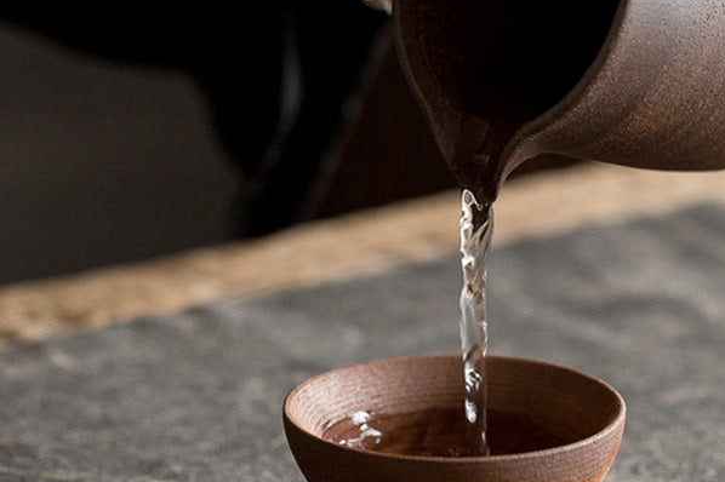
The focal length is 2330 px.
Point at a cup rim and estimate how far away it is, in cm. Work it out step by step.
Pixel: (460, 460)
Endpoints: (283, 412), (624, 414)
Span in pixels = √((624 − 283)² + (414 − 412)²) = 341 px
True span ≈ 6.4 cm
Distance from the camera = focal length × true span / span in pixels = 2330 × 6.4 / 341 = 43.7 cm
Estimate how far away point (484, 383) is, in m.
0.467
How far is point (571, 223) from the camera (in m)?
0.701
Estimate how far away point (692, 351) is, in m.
0.584
